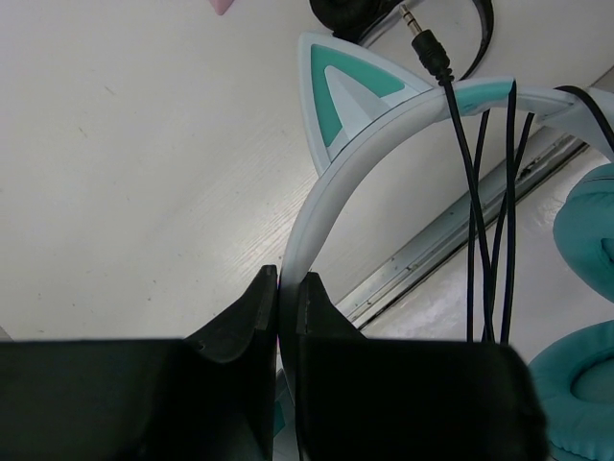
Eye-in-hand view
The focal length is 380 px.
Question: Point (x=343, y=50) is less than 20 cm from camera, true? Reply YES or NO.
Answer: YES

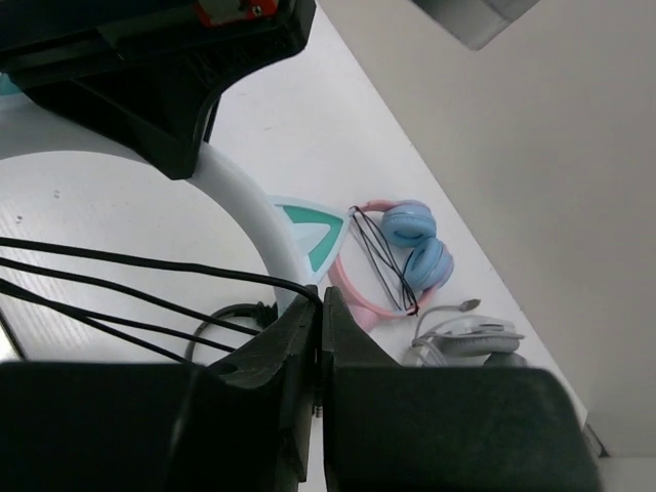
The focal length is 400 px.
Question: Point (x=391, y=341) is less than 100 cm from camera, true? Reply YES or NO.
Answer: YES

